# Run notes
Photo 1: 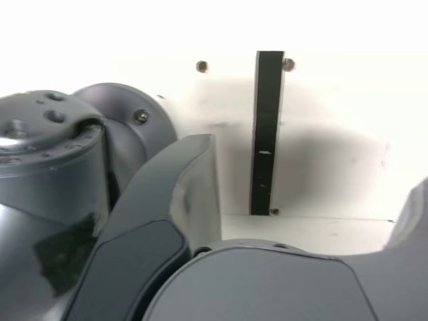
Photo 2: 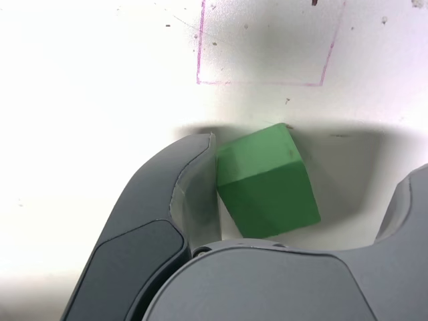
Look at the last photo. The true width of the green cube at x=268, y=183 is 4.0 cm.
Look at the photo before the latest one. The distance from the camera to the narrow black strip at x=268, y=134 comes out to 21.8 cm.
